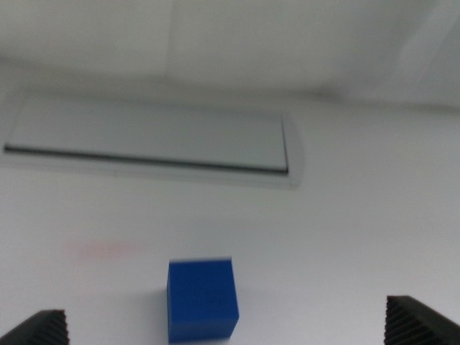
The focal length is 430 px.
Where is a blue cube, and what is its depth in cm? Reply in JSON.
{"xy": [203, 307], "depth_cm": 32.3}
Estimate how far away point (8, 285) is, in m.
0.367
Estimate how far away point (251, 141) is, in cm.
51.6
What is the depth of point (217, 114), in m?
0.537
